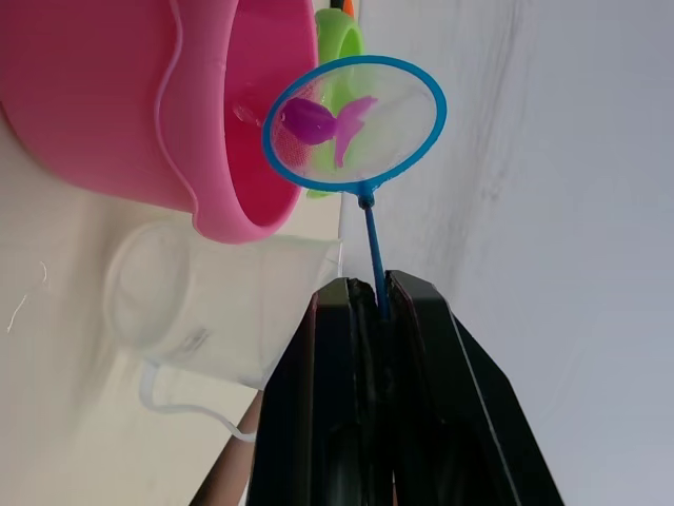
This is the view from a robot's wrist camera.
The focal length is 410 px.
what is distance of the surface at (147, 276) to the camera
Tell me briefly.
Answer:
Somewhere near 25.0 cm.
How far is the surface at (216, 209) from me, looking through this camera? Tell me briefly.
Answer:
Looks like 14.4 cm.
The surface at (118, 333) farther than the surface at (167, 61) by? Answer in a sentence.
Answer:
That's about 13.1 cm.
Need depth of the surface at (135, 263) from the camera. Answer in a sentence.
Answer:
It's about 24.3 cm away.
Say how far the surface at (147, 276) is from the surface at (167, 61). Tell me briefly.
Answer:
~16.6 cm
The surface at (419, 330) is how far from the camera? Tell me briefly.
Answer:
6.7 cm.
